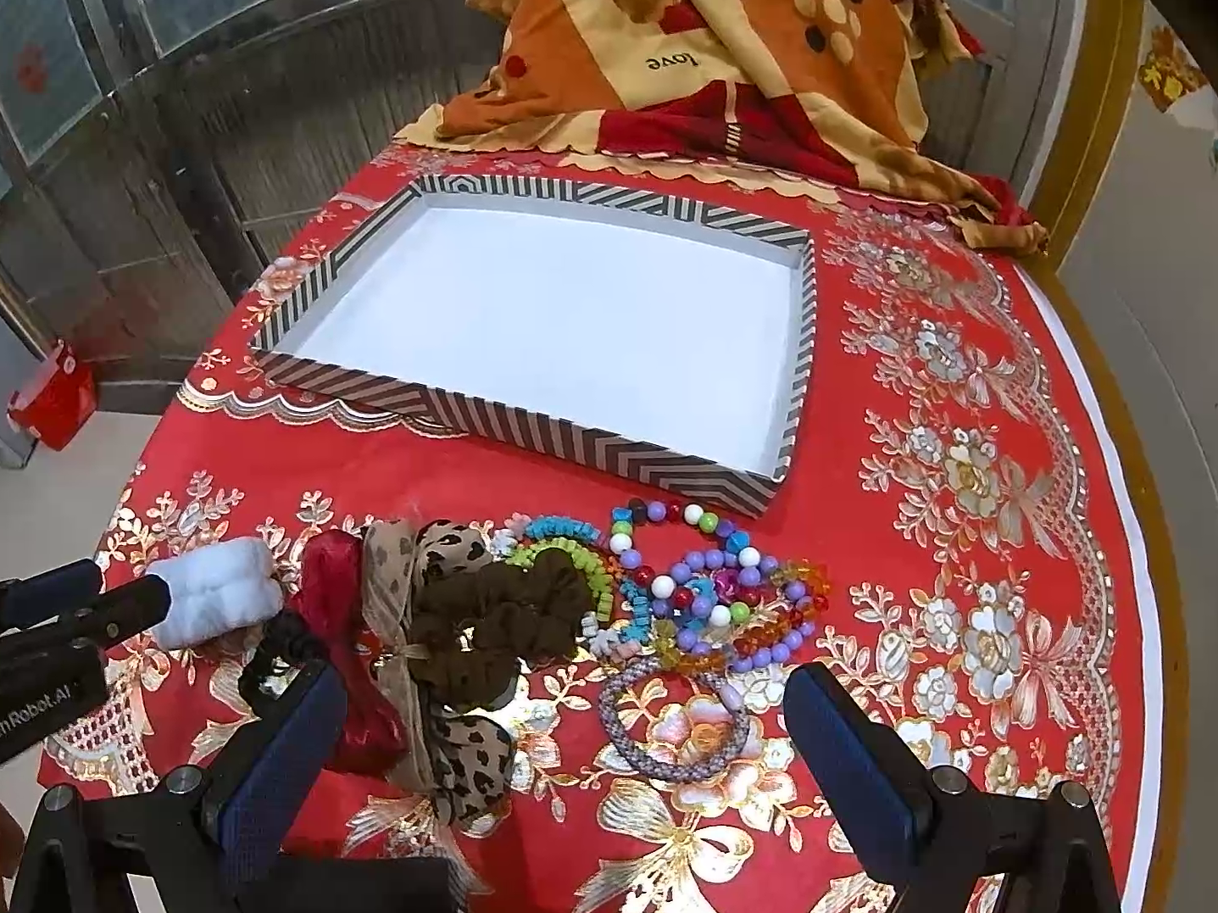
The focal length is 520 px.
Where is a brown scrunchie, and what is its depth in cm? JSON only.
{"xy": [516, 611], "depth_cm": 20.7}
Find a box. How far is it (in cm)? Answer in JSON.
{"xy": [625, 331], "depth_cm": 30.3}
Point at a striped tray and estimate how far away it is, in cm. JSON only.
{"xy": [643, 462], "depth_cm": 23.4}
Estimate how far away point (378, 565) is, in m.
0.21
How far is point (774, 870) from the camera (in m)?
0.17
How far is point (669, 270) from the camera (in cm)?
33.1
